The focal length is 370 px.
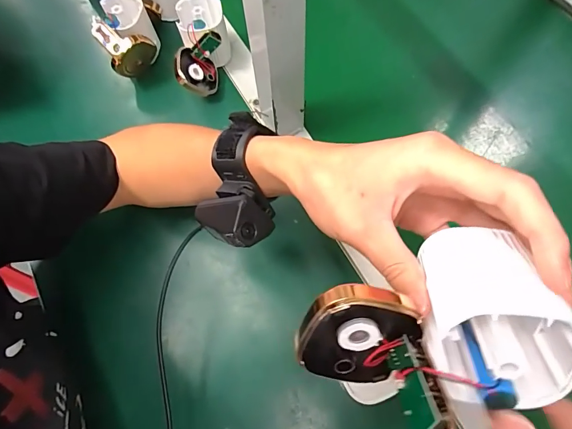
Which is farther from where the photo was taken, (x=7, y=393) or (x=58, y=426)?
(x=58, y=426)

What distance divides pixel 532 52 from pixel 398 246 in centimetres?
48.3

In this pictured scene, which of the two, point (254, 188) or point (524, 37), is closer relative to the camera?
point (254, 188)

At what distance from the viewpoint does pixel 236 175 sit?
0.871 feet

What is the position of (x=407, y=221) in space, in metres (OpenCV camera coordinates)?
(0.073, 0.004, 0.222)

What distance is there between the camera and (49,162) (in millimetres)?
289

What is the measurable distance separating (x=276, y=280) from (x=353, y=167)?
23.2cm

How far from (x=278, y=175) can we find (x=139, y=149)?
16.6 centimetres

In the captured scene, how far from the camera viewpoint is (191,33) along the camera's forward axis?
16.75 inches

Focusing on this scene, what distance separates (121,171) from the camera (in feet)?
1.10

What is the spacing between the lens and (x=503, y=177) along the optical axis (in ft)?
0.50

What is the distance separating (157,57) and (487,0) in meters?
0.47

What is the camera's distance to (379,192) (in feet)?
0.61

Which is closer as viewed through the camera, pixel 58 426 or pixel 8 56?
pixel 58 426

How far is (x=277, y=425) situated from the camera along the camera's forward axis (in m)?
0.34

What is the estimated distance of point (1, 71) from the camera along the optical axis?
540 mm

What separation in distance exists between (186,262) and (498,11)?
54.5cm

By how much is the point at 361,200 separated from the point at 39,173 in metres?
0.24

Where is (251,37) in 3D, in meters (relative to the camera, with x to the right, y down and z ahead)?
(-0.043, -0.221, 0.464)

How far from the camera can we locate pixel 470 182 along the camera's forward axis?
0.16 meters

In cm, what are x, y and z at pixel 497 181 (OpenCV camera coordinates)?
(8.7, -1.3, 15.3)

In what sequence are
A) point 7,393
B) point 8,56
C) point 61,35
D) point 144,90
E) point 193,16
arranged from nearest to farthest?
1. point 7,393
2. point 193,16
3. point 144,90
4. point 8,56
5. point 61,35

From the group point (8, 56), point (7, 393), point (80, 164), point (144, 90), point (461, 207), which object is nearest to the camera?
point (461, 207)
